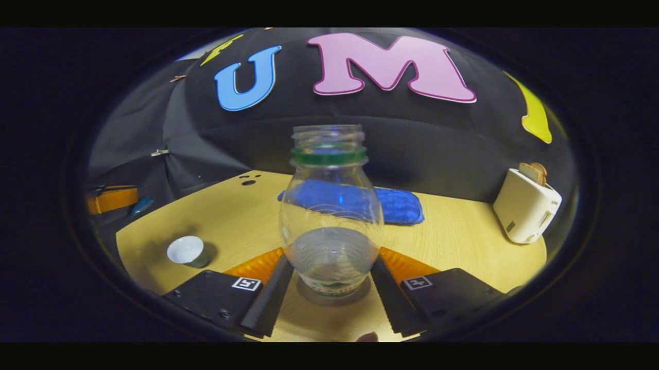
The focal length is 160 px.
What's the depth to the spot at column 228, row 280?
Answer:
6.4 centimetres
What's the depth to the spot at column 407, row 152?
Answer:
34.2 centimetres
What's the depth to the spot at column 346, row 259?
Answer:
9.0 centimetres
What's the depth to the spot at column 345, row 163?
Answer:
7.7 centimetres
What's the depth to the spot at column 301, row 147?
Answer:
7.7 centimetres
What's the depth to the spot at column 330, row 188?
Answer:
8.0 centimetres
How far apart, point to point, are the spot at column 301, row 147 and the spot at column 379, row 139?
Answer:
33.0 centimetres
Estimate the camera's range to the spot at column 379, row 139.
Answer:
34.6 centimetres
